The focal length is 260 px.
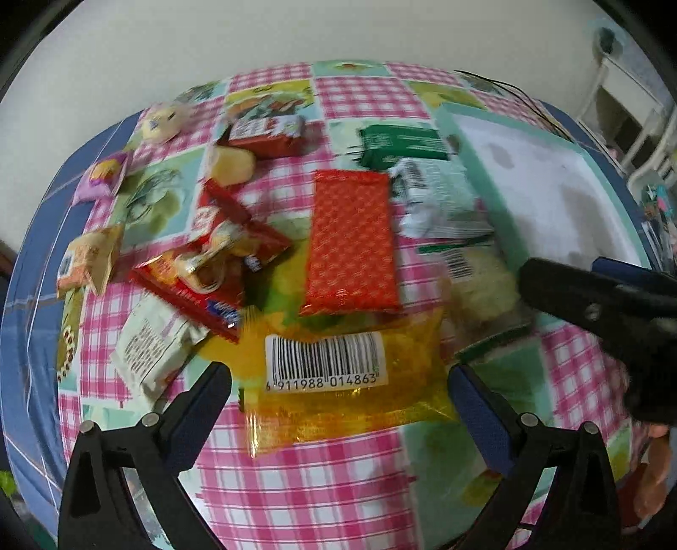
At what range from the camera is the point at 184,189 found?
0.635ft

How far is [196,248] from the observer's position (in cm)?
11.9

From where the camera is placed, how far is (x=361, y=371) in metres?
0.096

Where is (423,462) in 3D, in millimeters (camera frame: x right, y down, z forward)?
(48, 96, 117)

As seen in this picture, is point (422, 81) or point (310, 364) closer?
point (310, 364)

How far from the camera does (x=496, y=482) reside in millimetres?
104

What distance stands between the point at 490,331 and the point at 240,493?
175 mm

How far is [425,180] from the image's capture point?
0.161 metres

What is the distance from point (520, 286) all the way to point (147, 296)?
7.85 inches

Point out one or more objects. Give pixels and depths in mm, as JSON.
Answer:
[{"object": "checkered tablecloth", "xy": [322, 478], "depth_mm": 114}]

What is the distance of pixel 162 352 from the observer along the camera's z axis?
0.121m

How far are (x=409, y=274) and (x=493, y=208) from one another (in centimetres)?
9.3

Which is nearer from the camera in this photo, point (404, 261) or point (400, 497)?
point (400, 497)

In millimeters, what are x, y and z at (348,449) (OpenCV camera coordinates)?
(6, 85, 121)

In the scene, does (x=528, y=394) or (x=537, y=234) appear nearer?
(x=528, y=394)

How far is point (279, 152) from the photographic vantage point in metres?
0.196

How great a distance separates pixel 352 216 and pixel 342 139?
4.18 inches

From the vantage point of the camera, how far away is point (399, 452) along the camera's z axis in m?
0.120
